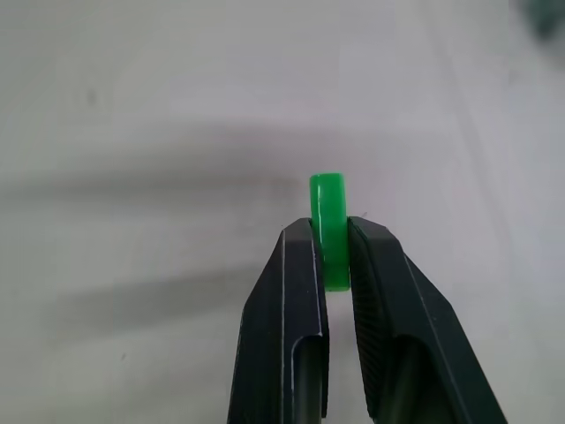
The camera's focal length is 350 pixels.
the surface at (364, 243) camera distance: 7.8 centimetres
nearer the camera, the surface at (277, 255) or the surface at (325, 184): the surface at (277, 255)
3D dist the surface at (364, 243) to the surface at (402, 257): 0.9 centimetres
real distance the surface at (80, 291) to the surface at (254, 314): 7.5 centimetres
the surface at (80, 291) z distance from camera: 11.0 centimetres
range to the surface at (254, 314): 6.4 centimetres
